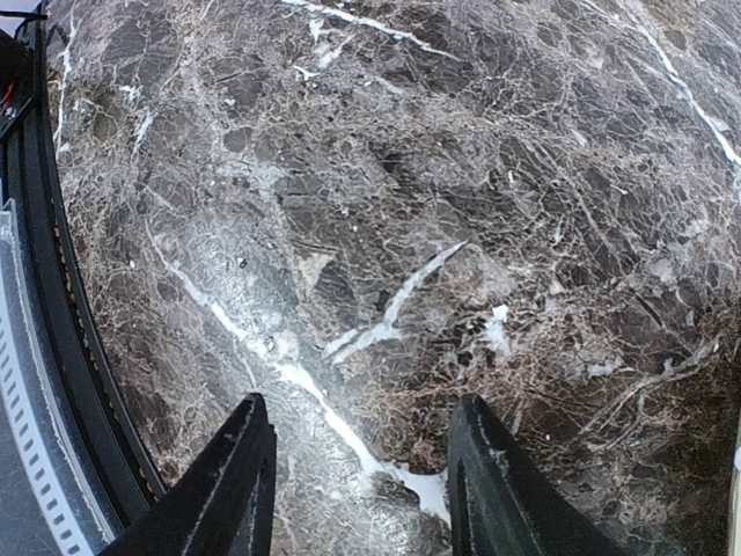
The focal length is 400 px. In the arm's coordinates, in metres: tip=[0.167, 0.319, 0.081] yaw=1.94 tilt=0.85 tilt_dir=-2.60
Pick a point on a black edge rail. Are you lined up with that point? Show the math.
Black edge rail: pixel (130, 477)
Spot straight below the gripper: (399, 398)
Offset right in the picture ≈ -0.141 m
Offset up in the picture ≈ -0.054 m
Picture right, in the arm's axes = (cos(yaw), sin(yaw)) = (cos(1.94), sin(1.94)) = (-0.361, 0.933)
Picture up, in the arm's axes = (-sin(yaw), cos(yaw)) = (-0.933, -0.361)
Move = offset right × picture right + offset up × picture up = -0.141 × (-0.361, 0.933) + (-0.054) × (-0.933, -0.361) = (0.101, -0.112) m
Target = tip + move = (0.167, 0.319) + (0.101, -0.112) = (0.268, 0.207) m
Distance to move = √(0.101² + (-0.112)²) = 0.151 m
Lined up (within 0.02 m)? 0.151 ≥ 0.02, so no
